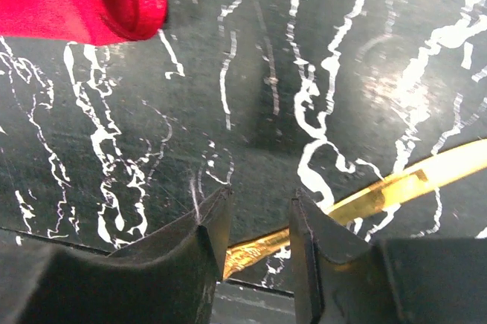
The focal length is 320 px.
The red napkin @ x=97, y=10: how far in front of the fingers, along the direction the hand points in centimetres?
The red napkin @ x=97, y=10: 4.4 centimeters.
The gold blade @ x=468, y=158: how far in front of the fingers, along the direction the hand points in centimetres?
The gold blade @ x=468, y=158: 2.8 centimeters.
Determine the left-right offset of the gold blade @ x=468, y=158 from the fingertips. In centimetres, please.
It comes to 11.4 centimeters right.
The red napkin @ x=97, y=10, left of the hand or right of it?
Left, I think.
